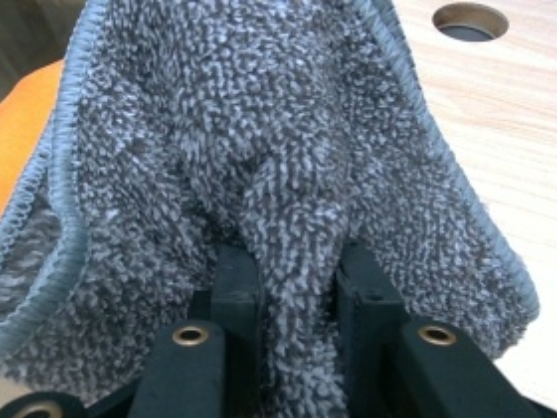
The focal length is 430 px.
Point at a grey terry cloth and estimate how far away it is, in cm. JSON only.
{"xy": [243, 132], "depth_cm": 8.9}
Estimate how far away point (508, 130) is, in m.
0.24
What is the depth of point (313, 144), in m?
0.09
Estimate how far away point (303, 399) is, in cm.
8.0
